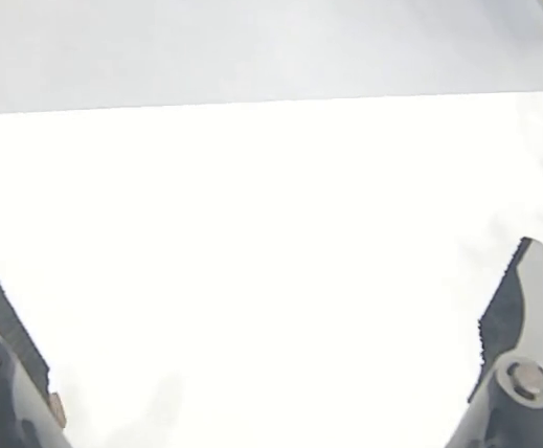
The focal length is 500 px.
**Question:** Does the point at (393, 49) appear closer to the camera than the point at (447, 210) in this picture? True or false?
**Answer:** false

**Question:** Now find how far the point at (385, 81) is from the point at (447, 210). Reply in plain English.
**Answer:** The distance of the point at (447, 210) from the point at (385, 81) is about 1240 mm.

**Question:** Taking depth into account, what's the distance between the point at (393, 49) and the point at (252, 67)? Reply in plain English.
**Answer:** Taking depth into account, the point at (393, 49) and the point at (252, 67) are 675 mm apart.

